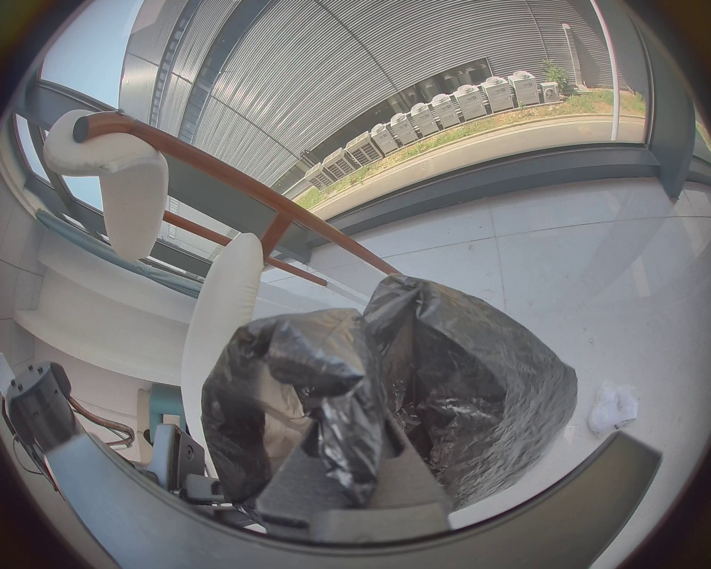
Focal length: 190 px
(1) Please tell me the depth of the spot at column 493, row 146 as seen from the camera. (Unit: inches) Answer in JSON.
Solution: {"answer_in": 15.3}
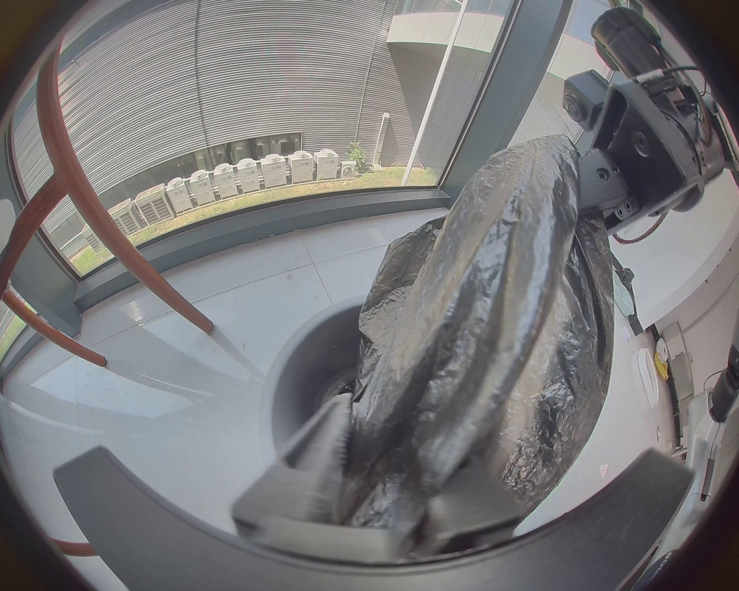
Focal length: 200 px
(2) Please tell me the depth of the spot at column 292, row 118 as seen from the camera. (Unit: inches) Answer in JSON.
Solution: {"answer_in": 14.6}
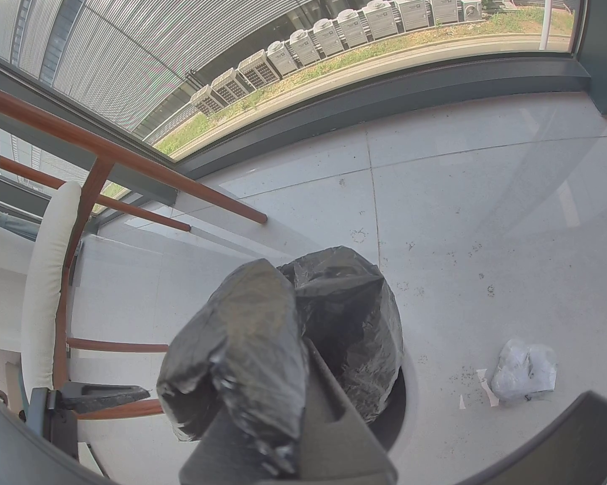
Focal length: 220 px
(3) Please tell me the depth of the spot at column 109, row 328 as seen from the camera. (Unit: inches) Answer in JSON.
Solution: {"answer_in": 35.9}
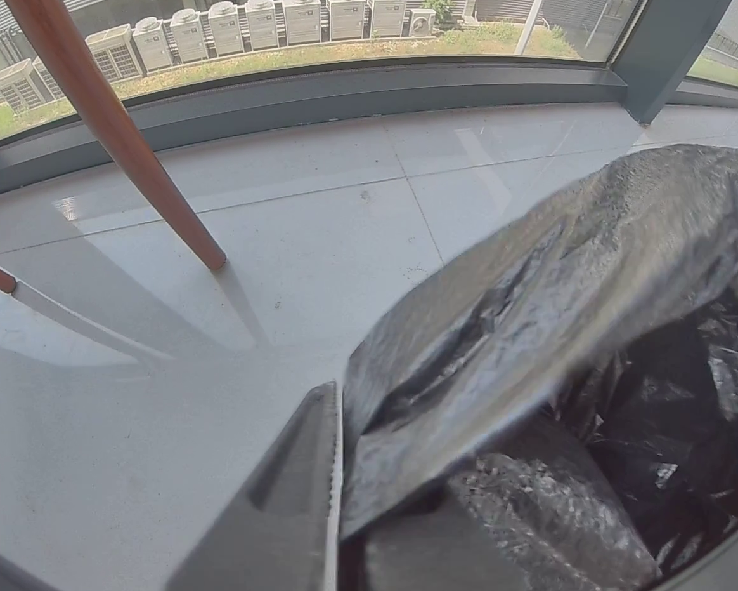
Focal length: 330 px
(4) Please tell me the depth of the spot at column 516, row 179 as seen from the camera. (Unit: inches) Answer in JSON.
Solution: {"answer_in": 19.3}
